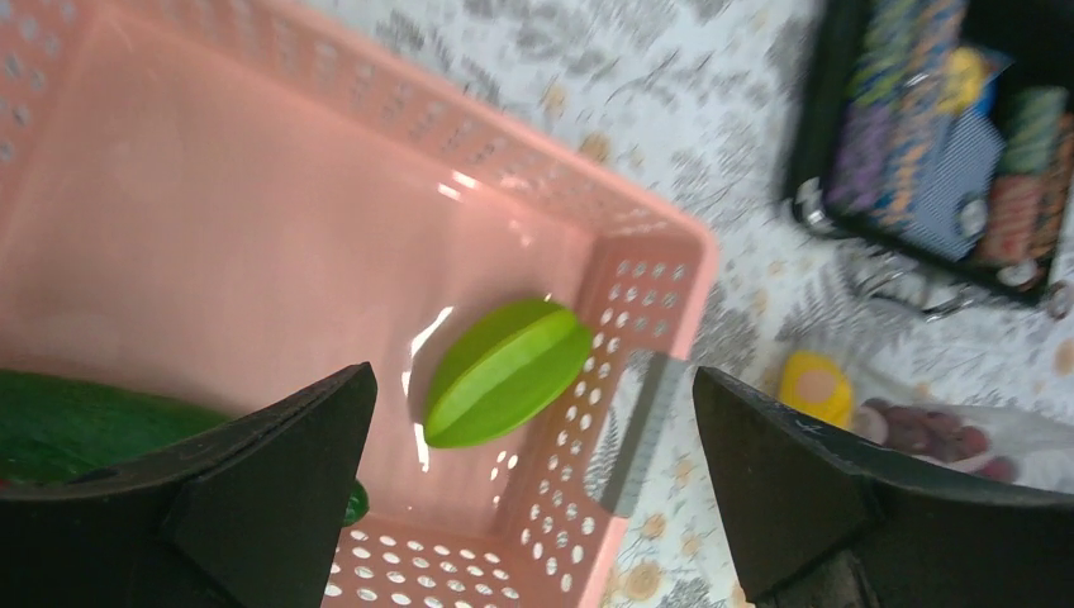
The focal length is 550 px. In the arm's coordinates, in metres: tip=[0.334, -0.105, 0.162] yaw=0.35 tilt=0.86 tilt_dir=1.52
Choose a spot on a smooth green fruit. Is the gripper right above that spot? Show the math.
Smooth green fruit: pixel (512, 364)
Going straight down, the gripper lands at: (416, 317)
Error right in the picture ≈ 0.036 m
Error up in the picture ≈ -0.018 m
Picture right, in the arm's axes = (cos(yaw), sin(yaw)) = (cos(0.35), sin(0.35)) = (0.939, 0.343)
Picture up, in the arm's axes = (-sin(yaw), cos(yaw)) = (-0.343, 0.939)
Move = error right · picture right + error up · picture up = 0.036 · (0.939, 0.343) + (-0.018) · (-0.343, 0.939) = (0.040, -0.005) m
New position = tip + move = (0.334, -0.105) + (0.040, -0.005) = (0.374, -0.110) m
Length of the move = √(0.040² + (-0.005)²) = 0.040 m
Lined up (within 0.02 m)? 0.040 ≥ 0.02, so no
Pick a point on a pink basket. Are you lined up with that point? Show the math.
Pink basket: pixel (274, 203)
Going straight down, the gripper lands at: (416, 317)
Error right in the picture ≈ -0.066 m
Error up in the picture ≈ 0.058 m
Picture right, in the arm's axes = (cos(yaw), sin(yaw)) = (cos(0.35), sin(0.35)) = (0.939, 0.343)
Picture up, in the arm's axes = (-sin(yaw), cos(yaw)) = (-0.343, 0.939)
Move = error right · picture right + error up · picture up = -0.066 · (0.939, 0.343) + 0.058 · (-0.343, 0.939) = (-0.082, 0.032) m
New position = tip + move = (0.334, -0.105) + (-0.082, 0.032) = (0.252, -0.073) m
Length of the move = √((-0.082)² + 0.032²) = 0.088 m
Lined up (within 0.02 m)? 0.088 ≥ 0.02, so no
